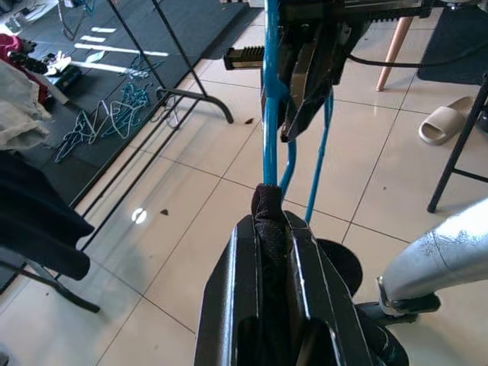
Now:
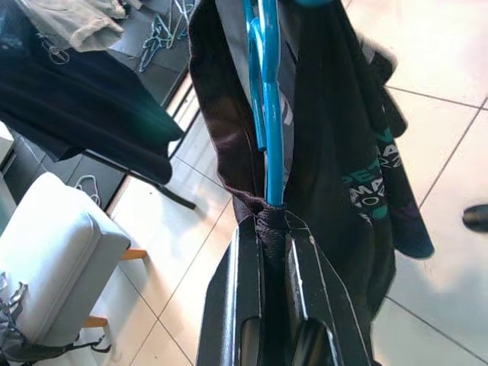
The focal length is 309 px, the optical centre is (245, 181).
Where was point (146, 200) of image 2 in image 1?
[41, 302]
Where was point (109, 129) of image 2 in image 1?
[13, 226]
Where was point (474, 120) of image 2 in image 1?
[350, 231]
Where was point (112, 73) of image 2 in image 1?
[28, 169]
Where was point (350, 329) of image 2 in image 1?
on the gripper
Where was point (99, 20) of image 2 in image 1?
[27, 123]
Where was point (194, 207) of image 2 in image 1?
[97, 311]
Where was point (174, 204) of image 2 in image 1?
[74, 308]
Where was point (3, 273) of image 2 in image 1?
out of view
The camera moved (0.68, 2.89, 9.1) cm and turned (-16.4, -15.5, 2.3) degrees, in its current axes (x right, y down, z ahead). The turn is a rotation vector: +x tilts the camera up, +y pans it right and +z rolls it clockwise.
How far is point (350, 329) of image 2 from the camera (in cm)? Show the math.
Match in image 1: it moves with the camera, so can't triangulate
Depth ≈ 6.4 cm
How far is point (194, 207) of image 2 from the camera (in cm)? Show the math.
Match in image 1: (97, 311)
Lens distortion: small
Corrected for the turn = (97, 311) rotated by (16.4, 15.5, -2.3) degrees = (200, 213)
Parallax in x = 200 - 194 = 6 px, too small to triangulate
Depth ≈ 114.6 cm
